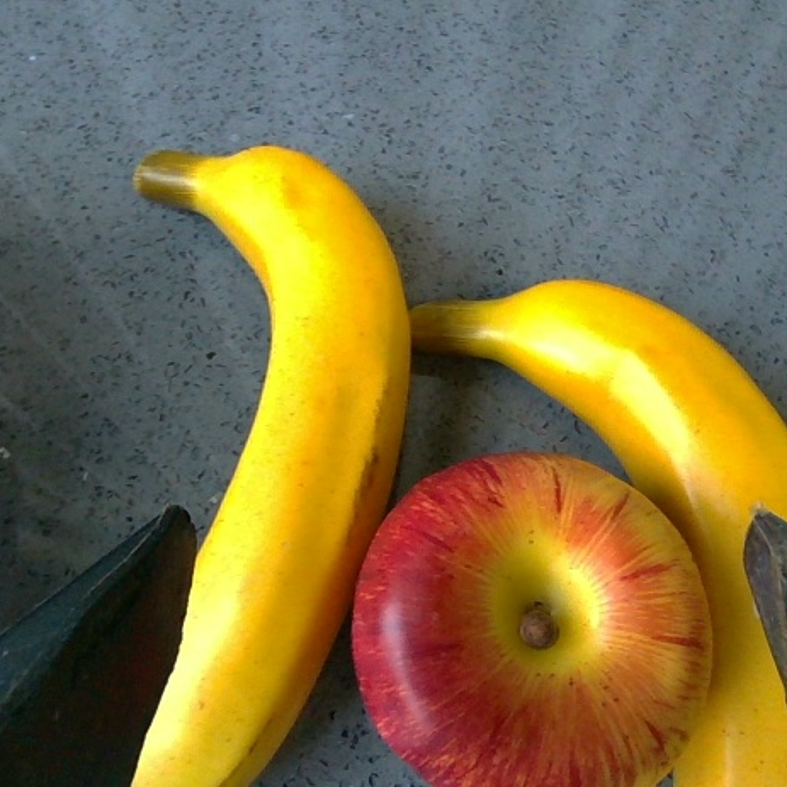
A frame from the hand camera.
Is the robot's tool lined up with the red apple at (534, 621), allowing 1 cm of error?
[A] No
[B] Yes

[A] No

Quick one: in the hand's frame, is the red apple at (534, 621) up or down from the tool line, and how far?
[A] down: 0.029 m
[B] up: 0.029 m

[A] down: 0.029 m

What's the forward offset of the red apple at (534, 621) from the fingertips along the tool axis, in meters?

0.008 m

